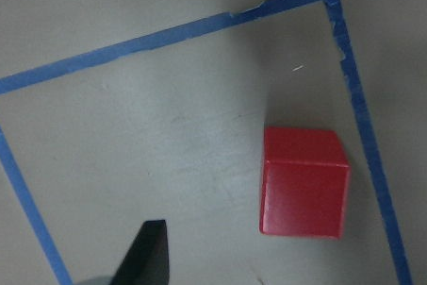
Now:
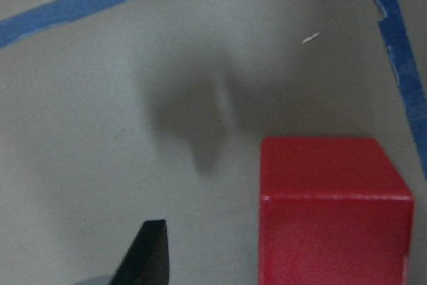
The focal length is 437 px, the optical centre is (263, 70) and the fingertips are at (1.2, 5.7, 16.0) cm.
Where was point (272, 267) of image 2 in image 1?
[266, 206]
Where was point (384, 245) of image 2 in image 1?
[331, 193]
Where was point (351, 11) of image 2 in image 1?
[323, 53]
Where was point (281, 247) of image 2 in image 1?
[272, 193]
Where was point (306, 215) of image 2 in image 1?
[288, 173]
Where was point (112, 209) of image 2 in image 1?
[167, 167]
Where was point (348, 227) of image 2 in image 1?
[311, 182]
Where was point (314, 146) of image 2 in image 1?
[296, 133]
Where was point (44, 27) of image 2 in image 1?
[134, 52]
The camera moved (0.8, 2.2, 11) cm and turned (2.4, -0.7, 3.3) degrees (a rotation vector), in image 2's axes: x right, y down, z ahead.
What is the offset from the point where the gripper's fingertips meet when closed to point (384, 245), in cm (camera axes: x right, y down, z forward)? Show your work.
Same point in image 1: (331, 193)
Lens distortion: small
Without the rotation = (331, 193) rotated by (-2.4, 0.7, -3.3) degrees = (345, 209)
Shift in x = 345 - 384 = -39 px
Pixels from centre = 345 - 263 = 82 px
Depth = (focal length * move right - pixels from centre * move ahead) / shift = (437 * 0.8 - 82 * 11) / (-39) = (349.6 - 902) / (-39) = -552.4 / (-39) = 14.2 cm
Right of the camera = (x - centre x) * depth / focal length = (384 - 263) * 14.2 / 437 = 3.9 cm
Down from the camera = (y - centre y) * depth / focal length = (245 - 70) * 14.2 / 437 = 5.7 cm
Offset = (right, down, depth) - fingertips = (3.9, 5.7, 14.2) - (1.2, 5.7, 16.0) = (2.7, 0.0, -1.8) cm
Between the fingers? maybe
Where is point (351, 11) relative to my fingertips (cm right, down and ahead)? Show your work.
Same point in image 1: (323, 53)
Lens distortion: small
Without the rotation = (323, 53) rotated by (-2.4, 0.7, -3.3) degrees = (328, 68)
Shift in y = 68 - 11 = 57 px
Pixels from centre = 68 - 70 = -2 px
Depth = (focal length * move down - pixels from centre * move ahead) / shift = (437 * 2.2 - (-2) * 11) / 57 = (961.4 - (-22)) / 57 = 983.4 / 57 = 17.3 cm
Right of the camera = (x - centre x) * depth / focal length = (351 - 263) * 17.3 / 437 = 3.5 cm
Down from the camera = (y - centre y) * depth / focal length = (11 - 70) * 17.3 / 437 = -2.3 cm
Offset = (right, down, depth) - fingertips = (3.5, -2.3, 17.3) - (1.2, 5.7, 16.0) = (2.3, -8.0, 1.3) cm
Between the fingers? no
